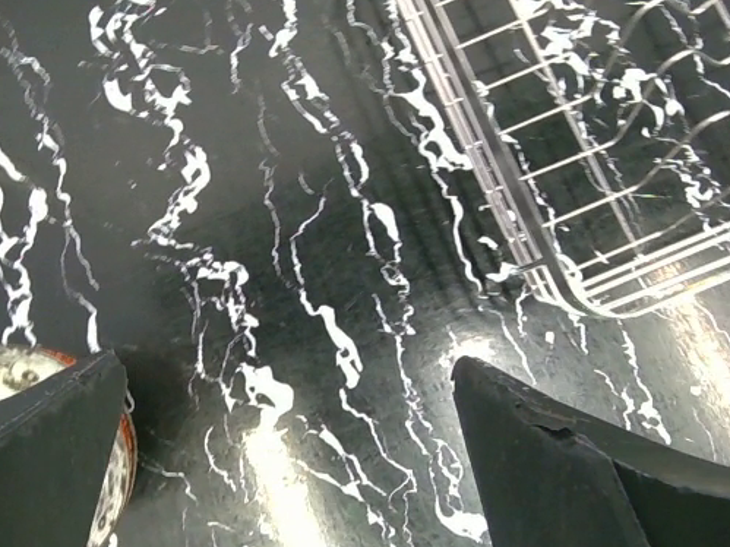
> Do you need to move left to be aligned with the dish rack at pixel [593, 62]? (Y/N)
N
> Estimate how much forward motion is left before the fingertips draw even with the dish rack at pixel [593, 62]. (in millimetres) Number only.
266
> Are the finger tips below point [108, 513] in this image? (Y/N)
N
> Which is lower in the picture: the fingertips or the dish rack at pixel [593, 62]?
the fingertips
